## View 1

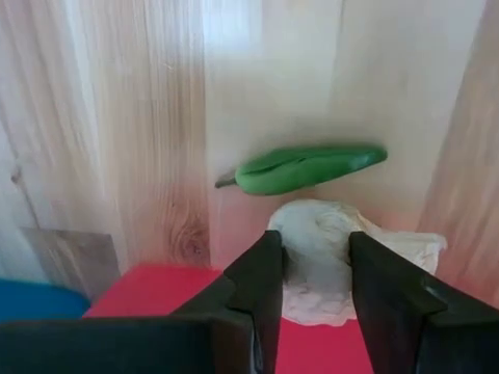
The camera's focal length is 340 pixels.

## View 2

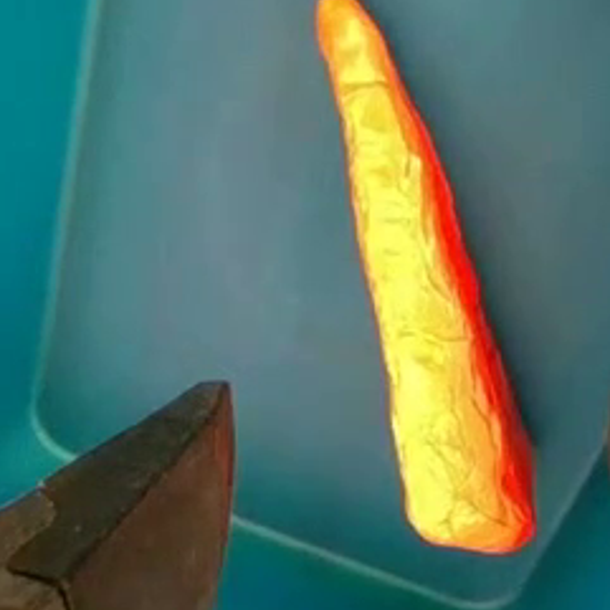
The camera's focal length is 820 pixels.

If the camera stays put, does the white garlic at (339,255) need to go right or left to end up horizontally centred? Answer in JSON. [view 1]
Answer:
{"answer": "left"}
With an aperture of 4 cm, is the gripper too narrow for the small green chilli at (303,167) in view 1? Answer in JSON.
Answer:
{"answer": false}
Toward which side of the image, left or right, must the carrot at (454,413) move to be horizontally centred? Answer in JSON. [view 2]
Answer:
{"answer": "left"}
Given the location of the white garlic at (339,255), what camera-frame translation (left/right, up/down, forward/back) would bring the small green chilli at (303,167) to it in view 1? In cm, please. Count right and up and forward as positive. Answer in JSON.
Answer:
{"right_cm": 1.0, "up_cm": -2.8, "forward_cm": -1.5}
